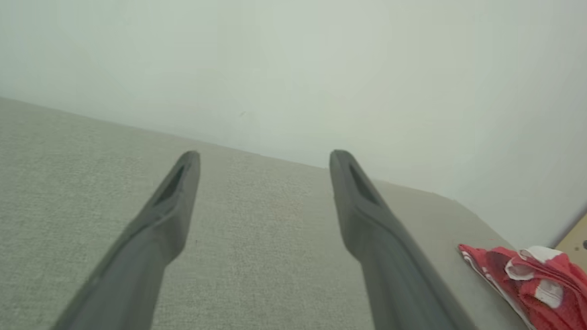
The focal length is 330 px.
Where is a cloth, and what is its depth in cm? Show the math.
Position in the image: (583, 328)
Edge pixels: (528, 328), (586, 275)
Span in the image = √((586 − 528)² + (328 − 275)²) = 79 px
Real span ≈ 8.3 cm
Depth = focal length × real span ÷ span in the image = 330 × 8.3 ÷ 79 = 34.7 cm
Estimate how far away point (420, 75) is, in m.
0.711
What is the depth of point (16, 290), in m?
0.190
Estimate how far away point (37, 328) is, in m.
0.178
